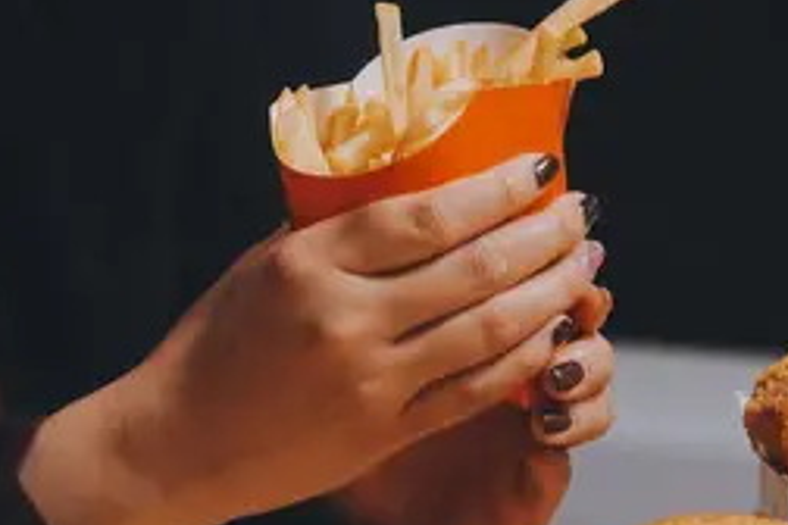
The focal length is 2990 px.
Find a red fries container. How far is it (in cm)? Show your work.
Location: (454, 145)
Opposite edges: (289, 207), (573, 82)
Size in pixels = √((573 − 289)² + (207 − 82)²) = 310 px
True size ≈ 9.6 cm
Depth = focal length × true size ÷ size in pixels = 2990 × 9.6 ÷ 310 = 92.6 cm
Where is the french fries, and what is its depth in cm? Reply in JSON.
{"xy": [442, 82], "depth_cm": 93.4}
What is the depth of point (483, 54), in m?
0.961
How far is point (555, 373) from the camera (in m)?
0.976
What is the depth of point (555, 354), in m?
0.976
